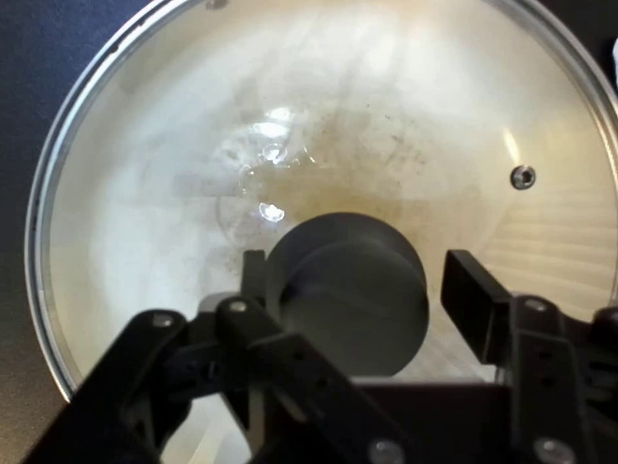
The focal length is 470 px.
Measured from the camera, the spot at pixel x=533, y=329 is 5 inches away.
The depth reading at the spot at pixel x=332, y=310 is 7 inches.
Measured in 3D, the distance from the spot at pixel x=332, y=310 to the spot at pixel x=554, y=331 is 3 inches.
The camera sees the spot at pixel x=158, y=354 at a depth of 4 inches.
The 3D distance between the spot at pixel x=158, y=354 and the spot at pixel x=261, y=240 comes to 6 inches.
